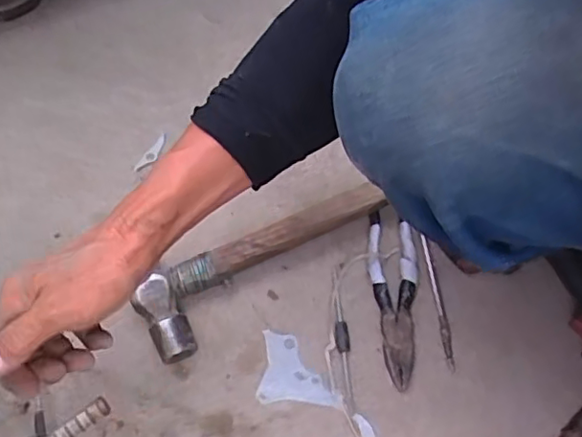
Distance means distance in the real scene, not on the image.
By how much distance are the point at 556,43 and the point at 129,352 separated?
0.46 m

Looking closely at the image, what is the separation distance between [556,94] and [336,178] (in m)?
0.41

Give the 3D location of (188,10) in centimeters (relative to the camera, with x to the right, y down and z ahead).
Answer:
(-12.6, -25.6, 72.7)

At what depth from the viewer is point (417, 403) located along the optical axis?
0.56 m

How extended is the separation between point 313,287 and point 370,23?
0.35m

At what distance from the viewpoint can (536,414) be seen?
0.56 metres

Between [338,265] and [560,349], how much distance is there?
0.23 meters

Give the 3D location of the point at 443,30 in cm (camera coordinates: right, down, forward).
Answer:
(7.1, -8.8, 28.2)

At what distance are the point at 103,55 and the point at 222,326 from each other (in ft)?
1.20

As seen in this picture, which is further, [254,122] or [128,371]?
[128,371]

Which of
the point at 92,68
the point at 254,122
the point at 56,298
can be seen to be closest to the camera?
the point at 56,298

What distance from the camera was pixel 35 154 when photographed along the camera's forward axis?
0.68 m

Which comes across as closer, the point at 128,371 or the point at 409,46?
the point at 409,46

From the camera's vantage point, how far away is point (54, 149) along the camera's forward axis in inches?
26.61

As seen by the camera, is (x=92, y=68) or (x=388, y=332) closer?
(x=388, y=332)

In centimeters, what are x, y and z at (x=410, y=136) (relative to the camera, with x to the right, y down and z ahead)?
(5.8, -4.0, 29.1)

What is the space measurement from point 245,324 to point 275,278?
5.8cm

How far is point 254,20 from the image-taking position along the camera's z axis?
75.7 cm

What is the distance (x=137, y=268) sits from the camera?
0.39 m

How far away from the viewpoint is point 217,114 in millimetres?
408

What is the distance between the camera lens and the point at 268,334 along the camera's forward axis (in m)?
0.59

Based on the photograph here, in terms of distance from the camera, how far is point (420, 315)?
0.61m

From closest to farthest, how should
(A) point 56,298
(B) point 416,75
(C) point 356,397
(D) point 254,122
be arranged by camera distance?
1. (B) point 416,75
2. (A) point 56,298
3. (D) point 254,122
4. (C) point 356,397
